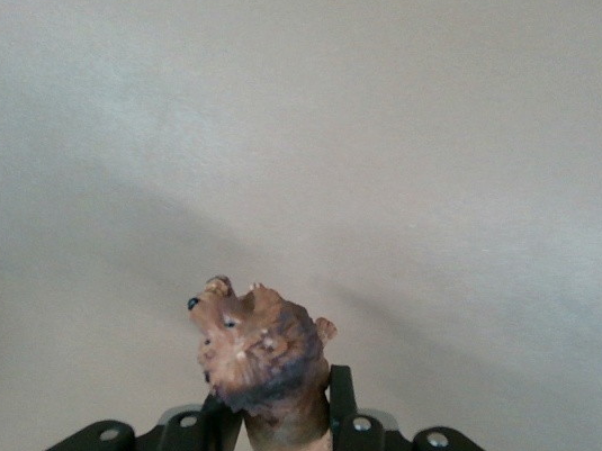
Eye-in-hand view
Input: Can you measure the lion statue seen at (x=267, y=355) to the spot at (x=434, y=136) (mm)? A rough figure will do. Answer in a sentence.
Output: The lion statue seen at (x=267, y=355) and the spot at (x=434, y=136) sit about 195 mm from each other.
Input: Which is nearer in depth, the lion statue seen at (x=267, y=355) or the spot at (x=438, y=8)? Answer in a sentence.
Output: Comparing how far the lion statue seen at (x=267, y=355) and the spot at (x=438, y=8) are from the camera, the nearer is the lion statue seen at (x=267, y=355).
Input: How far off is the spot at (x=434, y=136) from whoever took this picture (mm)? A rough figure will do. Answer in a sentence.
Output: The camera is separated from the spot at (x=434, y=136) by 265 mm.
